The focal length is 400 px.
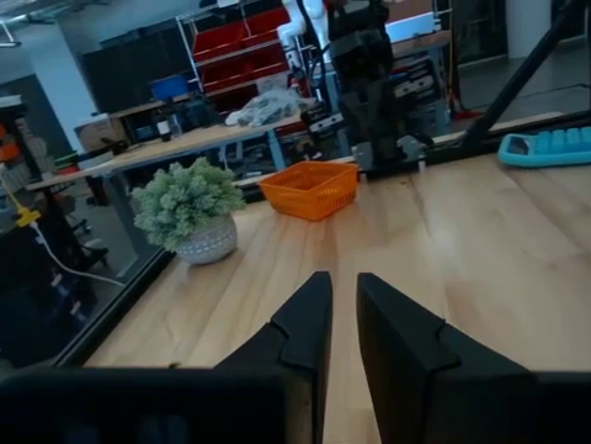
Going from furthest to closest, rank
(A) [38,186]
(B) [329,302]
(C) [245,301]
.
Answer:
(A) [38,186] → (C) [245,301] → (B) [329,302]

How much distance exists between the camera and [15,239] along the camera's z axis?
2.10 meters

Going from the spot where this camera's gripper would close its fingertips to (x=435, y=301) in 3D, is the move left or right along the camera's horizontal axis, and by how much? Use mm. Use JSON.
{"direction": "right", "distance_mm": 117}

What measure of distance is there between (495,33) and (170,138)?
4.73 m

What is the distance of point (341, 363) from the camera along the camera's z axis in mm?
332

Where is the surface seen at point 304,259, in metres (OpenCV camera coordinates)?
(0.012, 0.049, 0.518)

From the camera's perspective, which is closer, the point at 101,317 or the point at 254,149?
the point at 101,317

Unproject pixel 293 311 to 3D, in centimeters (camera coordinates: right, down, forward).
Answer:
(0.0, 1.8, 8.0)

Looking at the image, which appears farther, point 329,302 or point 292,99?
point 292,99

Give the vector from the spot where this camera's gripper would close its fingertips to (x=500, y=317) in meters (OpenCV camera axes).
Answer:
(0.158, 0.060, 0.218)

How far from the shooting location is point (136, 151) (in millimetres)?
2841

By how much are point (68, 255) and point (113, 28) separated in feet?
11.75

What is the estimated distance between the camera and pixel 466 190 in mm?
576

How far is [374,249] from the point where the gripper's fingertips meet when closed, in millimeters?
392

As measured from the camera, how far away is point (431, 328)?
0.233 ft

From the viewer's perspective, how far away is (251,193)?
80.1cm

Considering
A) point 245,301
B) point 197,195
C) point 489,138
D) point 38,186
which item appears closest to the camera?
point 245,301

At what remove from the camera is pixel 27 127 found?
2.72 meters

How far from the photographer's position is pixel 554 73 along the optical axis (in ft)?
14.89

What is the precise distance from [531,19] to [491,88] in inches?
47.62

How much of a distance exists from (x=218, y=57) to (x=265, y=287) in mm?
4814

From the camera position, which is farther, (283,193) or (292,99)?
(292,99)

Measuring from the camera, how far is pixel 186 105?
10.366ft

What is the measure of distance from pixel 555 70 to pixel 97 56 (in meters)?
5.57

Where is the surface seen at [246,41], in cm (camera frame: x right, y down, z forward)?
(-55.9, -208.7, 464.9)

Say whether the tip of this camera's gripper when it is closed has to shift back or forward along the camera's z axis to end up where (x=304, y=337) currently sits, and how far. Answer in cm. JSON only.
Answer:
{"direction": "back", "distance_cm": 4.0}

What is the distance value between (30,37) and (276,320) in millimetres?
6178
